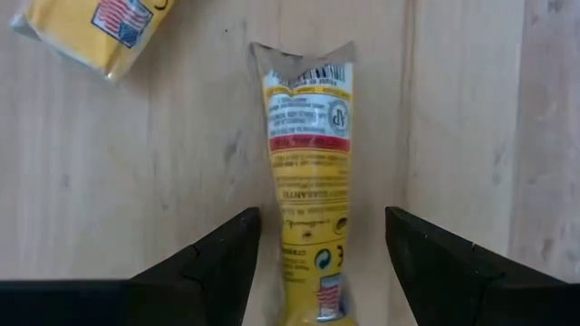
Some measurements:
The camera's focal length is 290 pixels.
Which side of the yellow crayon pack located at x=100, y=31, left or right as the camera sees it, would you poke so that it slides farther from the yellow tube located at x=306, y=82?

Right.

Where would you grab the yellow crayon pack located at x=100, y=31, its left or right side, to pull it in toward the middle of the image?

Right.

